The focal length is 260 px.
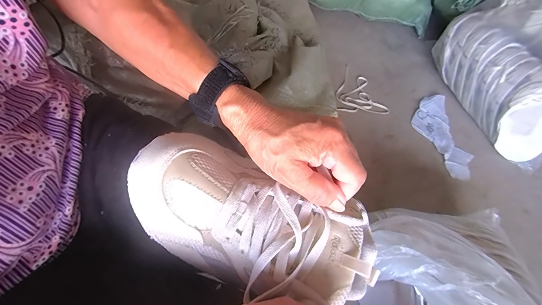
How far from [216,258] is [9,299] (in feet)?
0.546

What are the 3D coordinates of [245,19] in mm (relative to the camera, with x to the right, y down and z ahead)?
(-60, -305, 587)

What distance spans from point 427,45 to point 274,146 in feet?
3.739

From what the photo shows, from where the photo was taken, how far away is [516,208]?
66.0 cm

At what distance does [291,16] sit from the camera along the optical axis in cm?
74.0

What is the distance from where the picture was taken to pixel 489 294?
0.353 meters

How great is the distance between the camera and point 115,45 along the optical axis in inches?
9.52

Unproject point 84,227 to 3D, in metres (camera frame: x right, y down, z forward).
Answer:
(-0.169, 0.068, 0.230)

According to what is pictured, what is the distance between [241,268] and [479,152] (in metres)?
0.850

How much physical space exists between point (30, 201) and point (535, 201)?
3.200 feet

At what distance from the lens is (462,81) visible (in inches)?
32.21

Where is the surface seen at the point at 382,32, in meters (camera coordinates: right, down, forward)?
(0.458, -0.494, 1.068)

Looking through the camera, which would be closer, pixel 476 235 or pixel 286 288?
pixel 286 288

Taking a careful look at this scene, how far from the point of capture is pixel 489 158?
2.464 feet

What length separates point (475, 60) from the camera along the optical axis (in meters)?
0.766

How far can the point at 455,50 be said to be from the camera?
2.706ft

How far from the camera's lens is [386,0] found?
100.7 cm

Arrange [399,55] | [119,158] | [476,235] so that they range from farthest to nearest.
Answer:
[399,55] > [476,235] > [119,158]

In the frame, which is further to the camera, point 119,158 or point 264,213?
point 119,158

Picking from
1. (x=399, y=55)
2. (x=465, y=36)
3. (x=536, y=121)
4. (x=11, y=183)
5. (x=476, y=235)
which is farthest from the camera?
(x=399, y=55)

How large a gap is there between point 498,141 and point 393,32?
58.4 centimetres

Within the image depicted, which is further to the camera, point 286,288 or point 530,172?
point 530,172

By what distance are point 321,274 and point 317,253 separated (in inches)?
0.68
